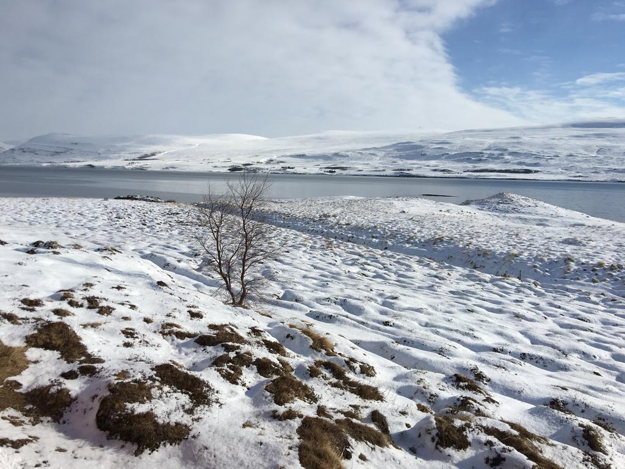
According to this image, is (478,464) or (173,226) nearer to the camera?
(478,464)

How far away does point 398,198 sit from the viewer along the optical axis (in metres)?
41.6

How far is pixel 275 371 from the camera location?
6.49 m

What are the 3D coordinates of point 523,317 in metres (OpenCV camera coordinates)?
(6.66, 2.63, 11.70)

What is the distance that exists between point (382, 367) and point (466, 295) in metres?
7.14

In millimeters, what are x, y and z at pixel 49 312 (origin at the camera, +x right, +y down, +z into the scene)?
(-4864, 1437, 6848)

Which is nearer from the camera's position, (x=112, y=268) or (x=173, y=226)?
(x=112, y=268)

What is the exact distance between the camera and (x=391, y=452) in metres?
4.96

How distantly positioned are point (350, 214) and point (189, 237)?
14237mm

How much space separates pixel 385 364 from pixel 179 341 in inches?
170

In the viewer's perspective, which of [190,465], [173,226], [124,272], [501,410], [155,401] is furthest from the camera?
[173,226]

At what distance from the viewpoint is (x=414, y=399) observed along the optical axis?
21.9ft

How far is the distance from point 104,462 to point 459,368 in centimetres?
690

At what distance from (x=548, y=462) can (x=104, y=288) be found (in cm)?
912

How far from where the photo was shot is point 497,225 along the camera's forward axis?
1056 inches

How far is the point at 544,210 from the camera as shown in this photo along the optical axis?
35719mm

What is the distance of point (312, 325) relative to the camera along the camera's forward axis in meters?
9.45

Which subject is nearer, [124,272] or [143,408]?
[143,408]

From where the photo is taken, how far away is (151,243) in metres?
16.7

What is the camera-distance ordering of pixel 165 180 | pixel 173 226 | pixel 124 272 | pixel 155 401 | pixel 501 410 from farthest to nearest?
pixel 165 180 > pixel 173 226 > pixel 124 272 > pixel 501 410 > pixel 155 401

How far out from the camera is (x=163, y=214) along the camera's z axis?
25.4 metres

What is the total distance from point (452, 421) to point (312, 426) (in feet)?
7.08

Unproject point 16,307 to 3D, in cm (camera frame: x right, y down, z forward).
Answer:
(-538, 133, 674)
